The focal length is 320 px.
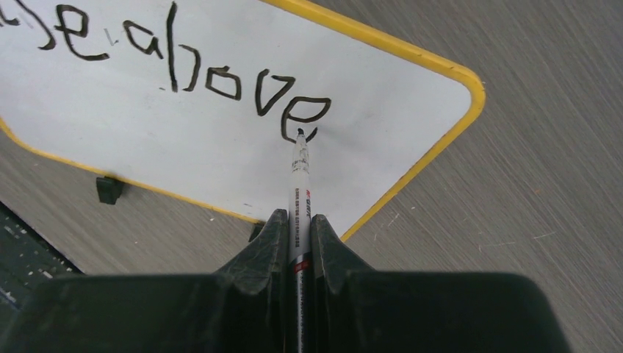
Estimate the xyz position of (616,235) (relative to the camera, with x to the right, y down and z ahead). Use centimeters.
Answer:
(37.4, 6.7, 38.2)

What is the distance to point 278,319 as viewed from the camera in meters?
0.087

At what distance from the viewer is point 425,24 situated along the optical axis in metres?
0.323

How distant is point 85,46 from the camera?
169 mm

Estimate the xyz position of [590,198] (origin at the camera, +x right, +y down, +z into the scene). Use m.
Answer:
(0.333, 0.022, 0.371)

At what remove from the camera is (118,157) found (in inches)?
10.05

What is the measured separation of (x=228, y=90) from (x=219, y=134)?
40mm

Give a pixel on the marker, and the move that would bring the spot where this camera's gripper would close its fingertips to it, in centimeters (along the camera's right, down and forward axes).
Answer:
[299,172], offset (-0.1, -2.2, 0.3)

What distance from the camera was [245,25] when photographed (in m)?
0.142

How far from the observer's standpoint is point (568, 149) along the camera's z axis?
0.359 m

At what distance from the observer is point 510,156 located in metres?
0.352

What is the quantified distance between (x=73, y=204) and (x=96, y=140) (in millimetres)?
104

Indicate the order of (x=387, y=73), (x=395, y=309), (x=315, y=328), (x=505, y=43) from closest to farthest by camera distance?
(x=395, y=309)
(x=315, y=328)
(x=387, y=73)
(x=505, y=43)

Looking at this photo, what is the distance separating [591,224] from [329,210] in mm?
343

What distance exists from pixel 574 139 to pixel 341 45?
14.18 inches

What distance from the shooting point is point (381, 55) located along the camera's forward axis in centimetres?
14.2

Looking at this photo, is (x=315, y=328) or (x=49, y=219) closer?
(x=315, y=328)
